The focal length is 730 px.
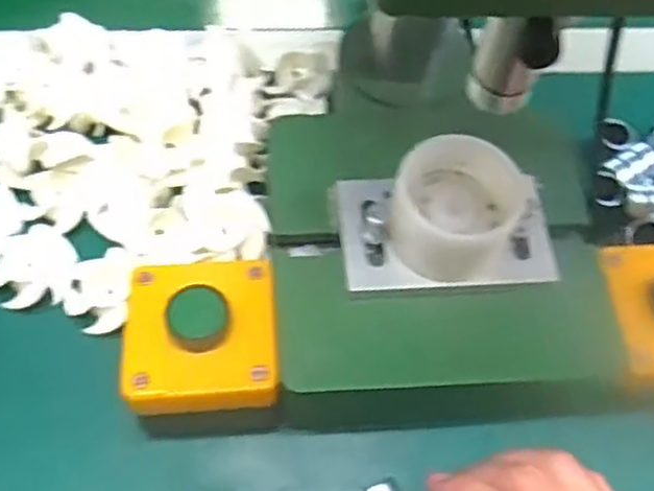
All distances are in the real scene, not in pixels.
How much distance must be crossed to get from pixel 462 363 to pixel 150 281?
0.497ft

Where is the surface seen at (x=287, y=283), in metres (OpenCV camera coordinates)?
(-0.019, 0.018, 0.346)

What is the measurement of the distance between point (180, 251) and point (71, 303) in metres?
0.065

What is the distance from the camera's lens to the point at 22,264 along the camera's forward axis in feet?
1.280

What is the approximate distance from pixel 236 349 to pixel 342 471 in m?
0.090

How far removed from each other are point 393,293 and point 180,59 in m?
0.208

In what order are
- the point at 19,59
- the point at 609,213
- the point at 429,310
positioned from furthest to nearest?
the point at 19,59 → the point at 609,213 → the point at 429,310

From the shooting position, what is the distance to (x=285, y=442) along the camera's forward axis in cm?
36.9

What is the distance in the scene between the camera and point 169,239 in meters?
0.389

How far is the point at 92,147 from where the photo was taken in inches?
16.47

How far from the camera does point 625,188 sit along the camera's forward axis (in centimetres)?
41.1

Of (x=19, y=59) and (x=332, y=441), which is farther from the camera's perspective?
(x=19, y=59)

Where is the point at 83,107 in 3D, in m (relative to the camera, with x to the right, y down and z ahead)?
(-0.141, -0.080, 0.429)

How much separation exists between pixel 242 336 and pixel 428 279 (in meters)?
0.089

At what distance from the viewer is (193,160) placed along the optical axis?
1.370 feet

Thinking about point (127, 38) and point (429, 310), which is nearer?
point (429, 310)

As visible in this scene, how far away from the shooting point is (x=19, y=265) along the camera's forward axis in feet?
1.279

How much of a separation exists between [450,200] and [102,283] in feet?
0.614

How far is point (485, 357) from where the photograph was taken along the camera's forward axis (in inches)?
13.87

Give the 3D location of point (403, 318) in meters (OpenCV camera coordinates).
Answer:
(0.036, 0.034, 0.348)

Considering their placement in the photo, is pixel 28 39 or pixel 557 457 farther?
pixel 28 39

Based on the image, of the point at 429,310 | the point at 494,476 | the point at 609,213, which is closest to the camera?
the point at 494,476

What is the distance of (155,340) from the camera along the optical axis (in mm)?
326
